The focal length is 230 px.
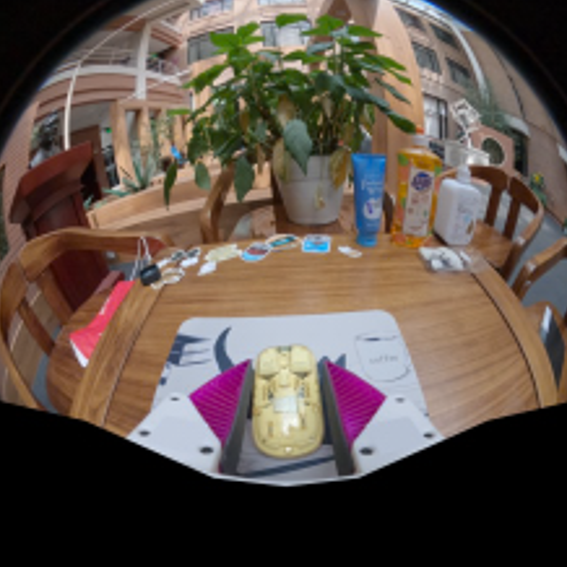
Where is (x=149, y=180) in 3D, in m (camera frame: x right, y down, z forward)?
(-1.653, -1.254, 2.227)

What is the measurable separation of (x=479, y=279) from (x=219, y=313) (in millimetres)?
412

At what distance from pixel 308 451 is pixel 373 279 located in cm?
24.2

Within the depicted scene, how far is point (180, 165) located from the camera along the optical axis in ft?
16.259

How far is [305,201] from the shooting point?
74.4cm

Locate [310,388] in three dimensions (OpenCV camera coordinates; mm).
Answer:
(22, 85, 168)

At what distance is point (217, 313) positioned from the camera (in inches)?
11.07

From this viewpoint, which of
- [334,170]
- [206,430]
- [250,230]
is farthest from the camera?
[250,230]

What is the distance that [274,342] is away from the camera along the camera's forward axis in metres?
0.237

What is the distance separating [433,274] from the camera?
300 millimetres

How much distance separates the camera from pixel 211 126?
75.4cm

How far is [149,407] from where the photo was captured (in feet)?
0.581

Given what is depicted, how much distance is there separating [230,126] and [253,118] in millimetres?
250

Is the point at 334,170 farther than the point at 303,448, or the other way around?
the point at 334,170

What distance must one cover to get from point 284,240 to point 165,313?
24.7 cm

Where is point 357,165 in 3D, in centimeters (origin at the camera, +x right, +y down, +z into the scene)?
(11.3, -18.2, 30.3)

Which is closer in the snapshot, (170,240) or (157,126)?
(170,240)

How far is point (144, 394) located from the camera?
18.9 cm

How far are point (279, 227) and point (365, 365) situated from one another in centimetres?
72.0

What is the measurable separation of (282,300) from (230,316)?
0.069m

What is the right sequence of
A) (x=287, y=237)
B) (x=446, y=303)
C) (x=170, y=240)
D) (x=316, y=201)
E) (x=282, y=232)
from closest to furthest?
(x=446, y=303)
(x=287, y=237)
(x=170, y=240)
(x=316, y=201)
(x=282, y=232)

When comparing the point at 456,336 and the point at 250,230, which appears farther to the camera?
the point at 250,230

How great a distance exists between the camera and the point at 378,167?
30.0cm
